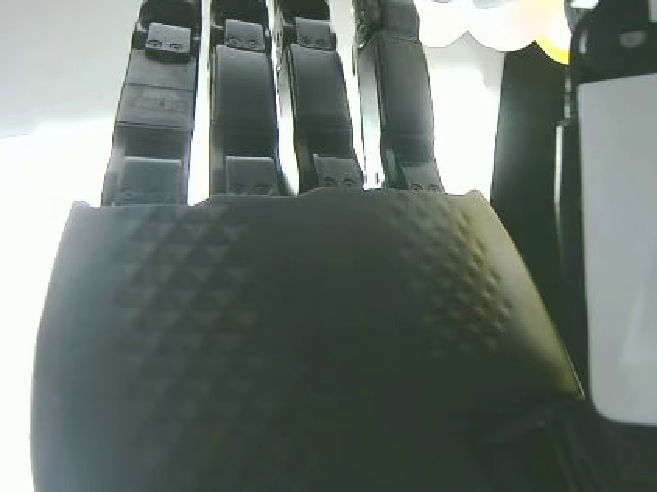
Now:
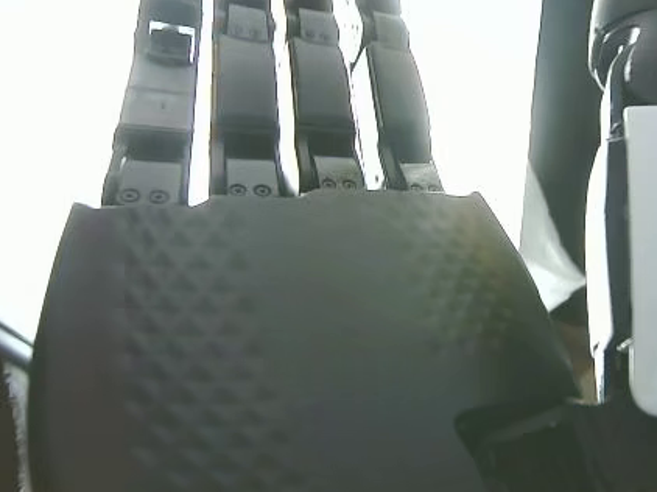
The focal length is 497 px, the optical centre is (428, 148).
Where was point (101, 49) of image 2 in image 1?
[13, 284]
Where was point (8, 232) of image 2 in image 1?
out of view
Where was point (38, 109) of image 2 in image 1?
out of view
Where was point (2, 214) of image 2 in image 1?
out of view
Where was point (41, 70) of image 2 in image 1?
out of view
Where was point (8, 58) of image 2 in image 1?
out of view
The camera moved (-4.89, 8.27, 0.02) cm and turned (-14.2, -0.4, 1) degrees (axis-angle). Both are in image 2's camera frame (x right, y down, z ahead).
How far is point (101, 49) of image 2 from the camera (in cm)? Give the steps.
In image 1: (13, 284)
Lens distortion: too large to triangulate
Depth by eye ≈ 32.9 cm
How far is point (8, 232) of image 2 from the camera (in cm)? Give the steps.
In image 1: out of view, so can't triangulate
Depth by eye ≈ 33.8 cm
